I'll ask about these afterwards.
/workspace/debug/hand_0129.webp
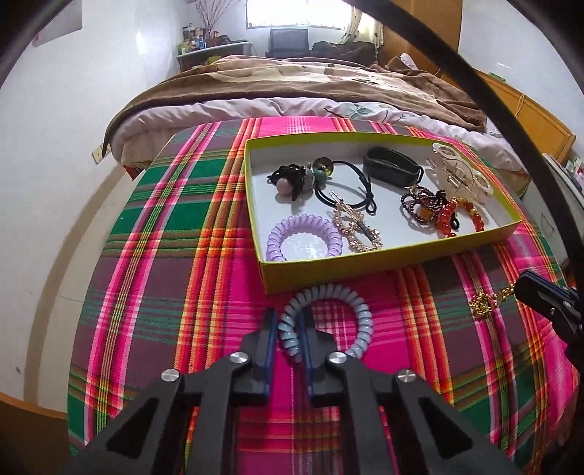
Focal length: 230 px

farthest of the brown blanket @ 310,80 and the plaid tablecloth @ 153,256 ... brown blanket
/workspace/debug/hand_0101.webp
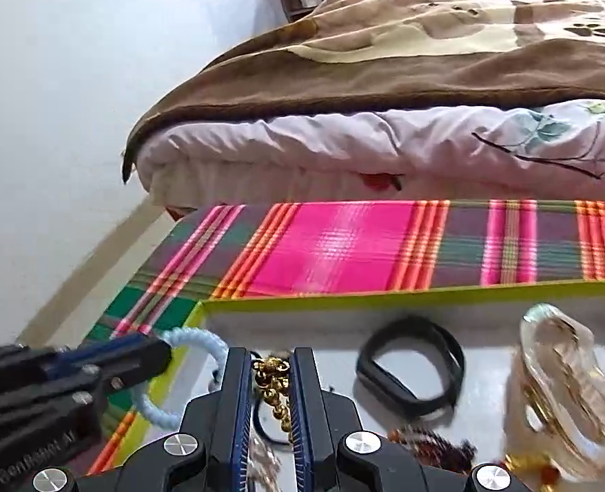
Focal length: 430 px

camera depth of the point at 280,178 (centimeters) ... 72.5
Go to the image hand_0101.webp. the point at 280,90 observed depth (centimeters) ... 79.5
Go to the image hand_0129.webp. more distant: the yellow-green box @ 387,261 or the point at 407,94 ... point at 407,94
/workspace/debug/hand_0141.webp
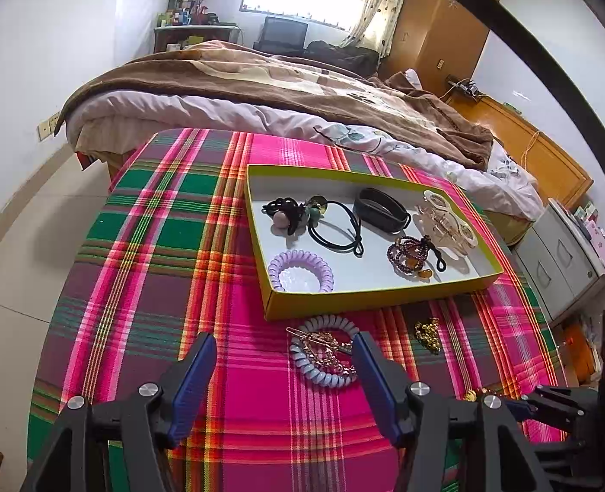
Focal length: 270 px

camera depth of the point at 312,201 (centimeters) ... 25.9
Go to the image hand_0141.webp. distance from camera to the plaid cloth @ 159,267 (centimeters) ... 18.1
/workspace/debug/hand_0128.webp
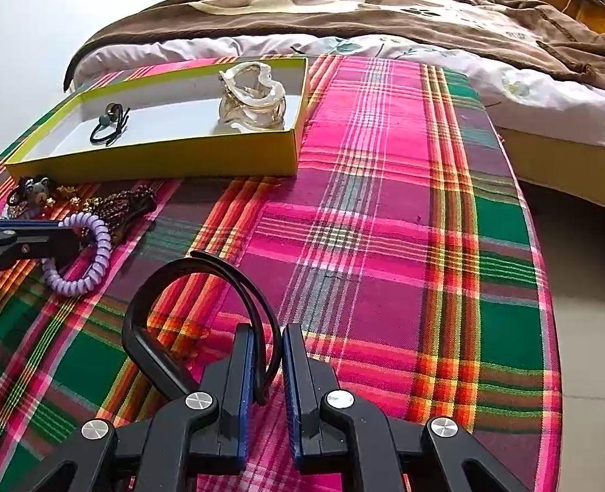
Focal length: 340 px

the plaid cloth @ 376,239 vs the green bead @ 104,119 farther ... green bead
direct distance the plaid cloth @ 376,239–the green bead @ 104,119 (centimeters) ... 30.3
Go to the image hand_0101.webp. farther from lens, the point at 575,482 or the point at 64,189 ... point at 64,189
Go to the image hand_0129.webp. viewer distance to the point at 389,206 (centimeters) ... 18.9
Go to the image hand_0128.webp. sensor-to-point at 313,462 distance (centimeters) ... 6.6
